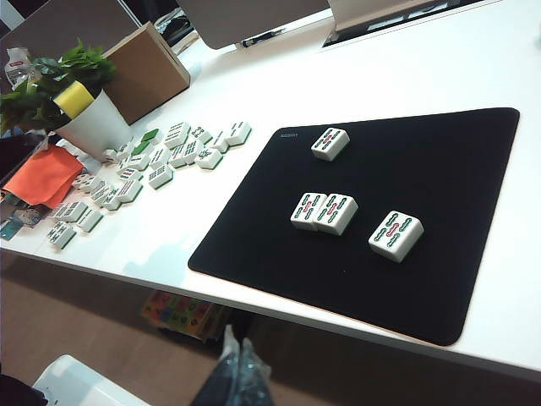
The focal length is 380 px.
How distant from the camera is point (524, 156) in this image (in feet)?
1.267

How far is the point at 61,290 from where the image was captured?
220.3 centimetres

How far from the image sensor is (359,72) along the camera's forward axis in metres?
0.662

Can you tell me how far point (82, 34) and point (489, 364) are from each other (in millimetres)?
1474

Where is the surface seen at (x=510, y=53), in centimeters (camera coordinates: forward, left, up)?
(49.6, -30.4, 19.1)

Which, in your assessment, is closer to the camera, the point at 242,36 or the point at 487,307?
the point at 487,307

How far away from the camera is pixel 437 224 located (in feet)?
1.256

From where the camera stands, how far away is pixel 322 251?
43.5 cm

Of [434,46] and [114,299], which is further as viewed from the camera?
[114,299]

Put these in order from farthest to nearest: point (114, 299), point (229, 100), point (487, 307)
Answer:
point (114, 299)
point (229, 100)
point (487, 307)

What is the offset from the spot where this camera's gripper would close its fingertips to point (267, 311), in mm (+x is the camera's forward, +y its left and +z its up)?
(345, 0, -89)

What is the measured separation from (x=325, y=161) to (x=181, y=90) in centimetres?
68.4

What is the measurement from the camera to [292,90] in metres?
0.747

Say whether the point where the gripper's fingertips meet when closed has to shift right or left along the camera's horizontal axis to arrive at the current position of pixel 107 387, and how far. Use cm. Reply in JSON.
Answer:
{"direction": "left", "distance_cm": 19.3}

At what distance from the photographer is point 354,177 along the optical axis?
1.609 ft

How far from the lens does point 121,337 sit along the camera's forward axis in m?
1.673

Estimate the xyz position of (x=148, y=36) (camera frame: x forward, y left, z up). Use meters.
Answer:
(0.986, 0.324, 0.421)

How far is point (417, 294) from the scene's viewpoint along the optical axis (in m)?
0.346

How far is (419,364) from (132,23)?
1350 millimetres

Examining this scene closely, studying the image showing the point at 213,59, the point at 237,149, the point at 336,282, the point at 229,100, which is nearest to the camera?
the point at 336,282

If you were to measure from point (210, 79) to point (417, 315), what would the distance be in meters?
0.880

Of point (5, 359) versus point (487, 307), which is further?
point (5, 359)

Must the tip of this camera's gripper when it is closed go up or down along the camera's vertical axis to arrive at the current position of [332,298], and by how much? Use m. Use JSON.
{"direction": "down", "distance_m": 0.060}

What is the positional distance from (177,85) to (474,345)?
984mm

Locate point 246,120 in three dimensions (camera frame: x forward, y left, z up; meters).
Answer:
(0.762, 0.057, 0.161)

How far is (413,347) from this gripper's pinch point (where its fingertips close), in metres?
0.279

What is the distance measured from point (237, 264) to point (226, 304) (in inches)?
2.03
